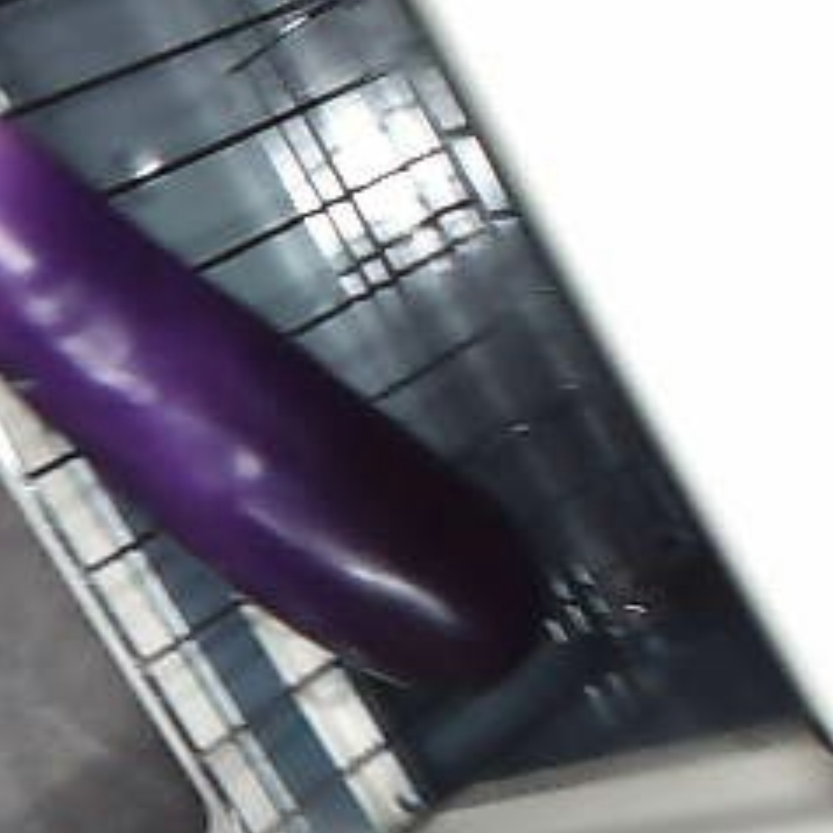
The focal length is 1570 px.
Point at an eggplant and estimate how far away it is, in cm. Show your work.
Position in the image: (162, 393)
Endpoints: (48, 421), (180, 263)
Apparent size = √((180 - 48)² + (421 - 263)²) = 206 px
Real size ≈ 4.1 cm
Distance from the camera = focal length × real size / apparent size = 1570 × 4.1 / 206 = 31.2 cm
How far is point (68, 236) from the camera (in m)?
0.296
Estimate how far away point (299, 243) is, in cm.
42.5
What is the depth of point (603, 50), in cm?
26.7
